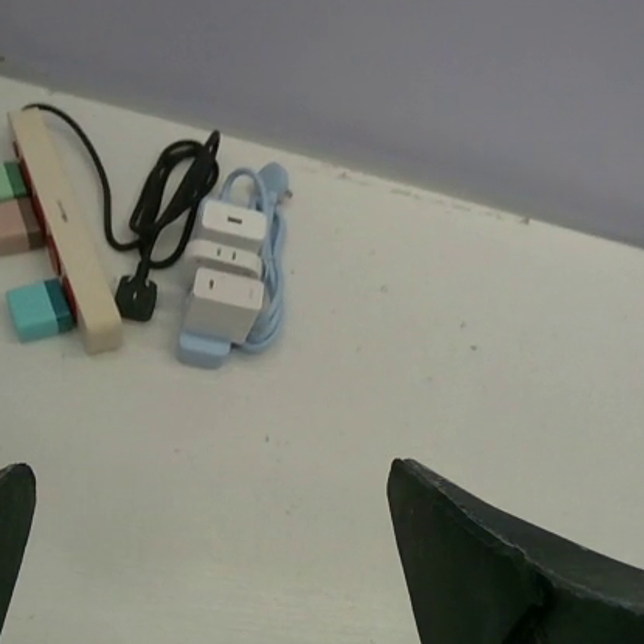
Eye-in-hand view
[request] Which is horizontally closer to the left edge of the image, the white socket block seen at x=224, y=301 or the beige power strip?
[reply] The beige power strip.
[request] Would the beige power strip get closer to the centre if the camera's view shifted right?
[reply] No.
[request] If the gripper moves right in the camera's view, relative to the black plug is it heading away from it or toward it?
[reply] Away from it.
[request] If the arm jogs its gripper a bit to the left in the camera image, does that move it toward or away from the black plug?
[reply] Toward.
